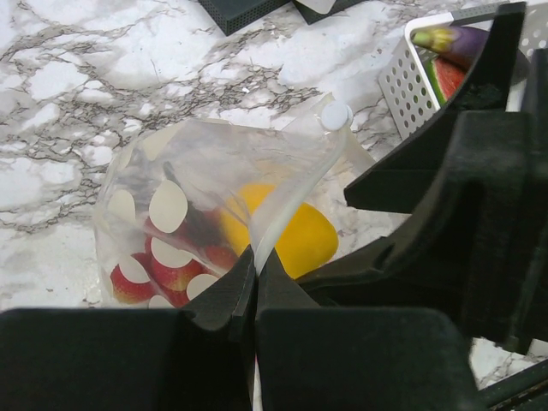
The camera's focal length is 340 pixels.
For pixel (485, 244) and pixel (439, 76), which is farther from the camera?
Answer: pixel (439, 76)
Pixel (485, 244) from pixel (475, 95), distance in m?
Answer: 0.108
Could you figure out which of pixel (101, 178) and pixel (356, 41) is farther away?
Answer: pixel (356, 41)
